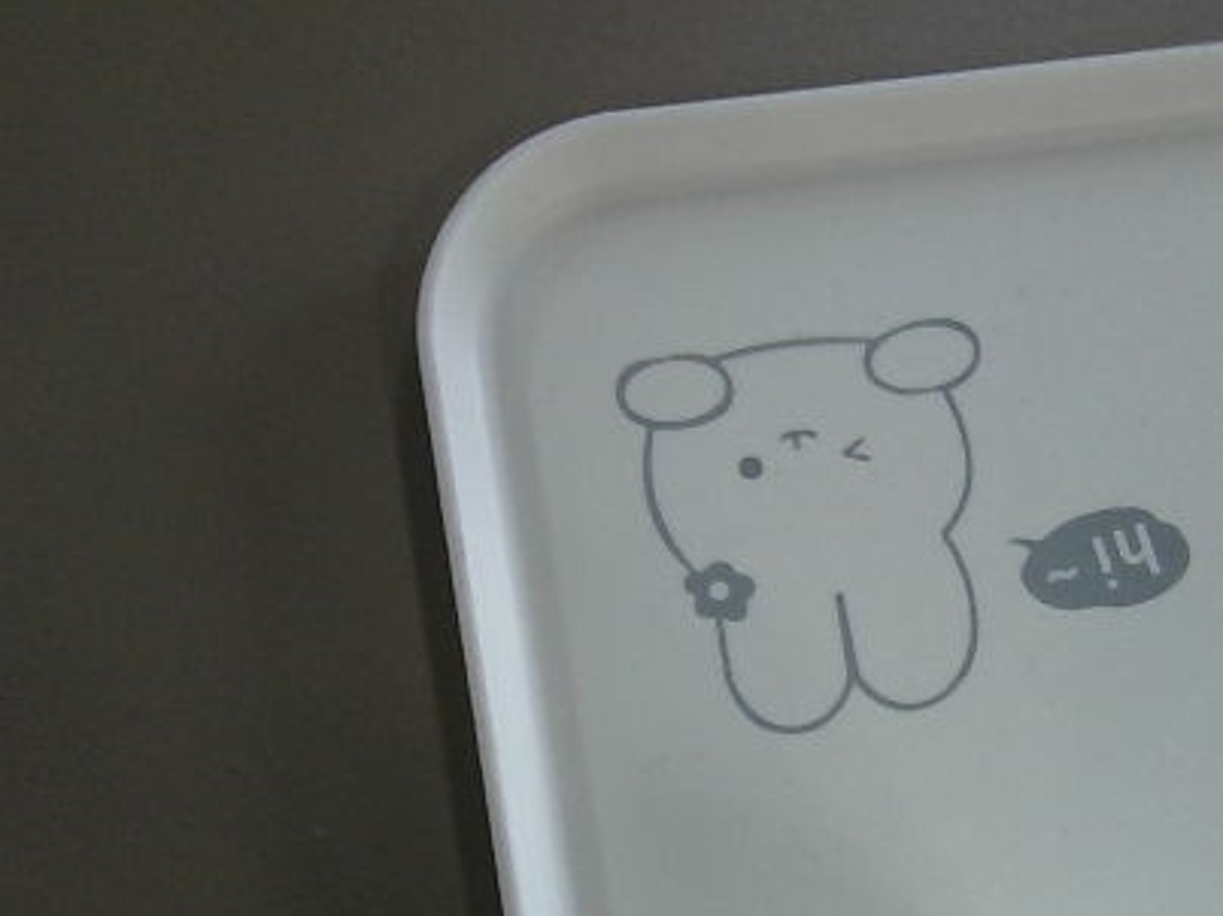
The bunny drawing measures 4.8cm across.
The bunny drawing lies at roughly 22.5cm from the camera.
